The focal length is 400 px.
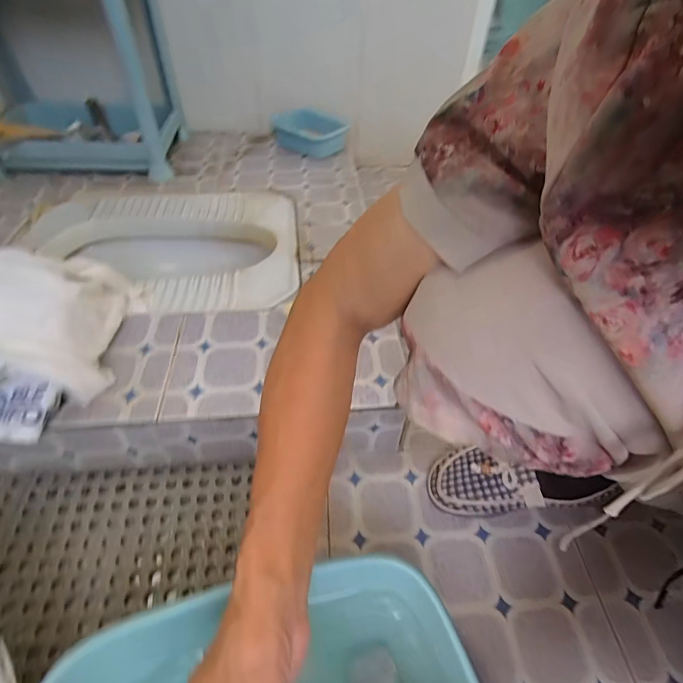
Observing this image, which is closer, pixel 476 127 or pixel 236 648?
pixel 476 127

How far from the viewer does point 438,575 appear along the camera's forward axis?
458 mm

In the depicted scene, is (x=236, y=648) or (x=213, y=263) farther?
(x=213, y=263)

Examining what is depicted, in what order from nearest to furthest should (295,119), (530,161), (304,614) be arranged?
(530,161) → (304,614) → (295,119)

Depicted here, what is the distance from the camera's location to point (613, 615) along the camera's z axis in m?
0.441

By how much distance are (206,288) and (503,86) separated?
0.536 metres

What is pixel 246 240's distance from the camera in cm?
81.1

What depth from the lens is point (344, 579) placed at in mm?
367

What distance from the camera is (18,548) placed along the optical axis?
0.455 meters

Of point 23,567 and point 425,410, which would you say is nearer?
point 425,410

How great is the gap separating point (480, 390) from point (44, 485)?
54.6 cm

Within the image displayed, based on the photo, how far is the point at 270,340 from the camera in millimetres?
552

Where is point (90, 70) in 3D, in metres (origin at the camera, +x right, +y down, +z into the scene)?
(-0.541, -0.584, 0.873)

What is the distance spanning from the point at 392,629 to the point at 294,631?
0.150 m

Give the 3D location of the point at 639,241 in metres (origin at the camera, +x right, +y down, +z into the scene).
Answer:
(0.117, -0.039, 0.159)

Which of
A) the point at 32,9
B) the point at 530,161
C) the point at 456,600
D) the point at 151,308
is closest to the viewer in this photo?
the point at 530,161

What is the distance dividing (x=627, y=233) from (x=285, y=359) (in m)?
0.225

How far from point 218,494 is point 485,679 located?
1.124ft

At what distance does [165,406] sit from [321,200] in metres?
0.539

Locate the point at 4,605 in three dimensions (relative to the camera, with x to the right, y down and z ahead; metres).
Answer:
(-0.351, 0.276, 0.422)

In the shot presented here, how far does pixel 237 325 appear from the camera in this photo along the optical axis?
0.570 meters

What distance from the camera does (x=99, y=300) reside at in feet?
1.752

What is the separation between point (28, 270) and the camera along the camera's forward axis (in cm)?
47.4
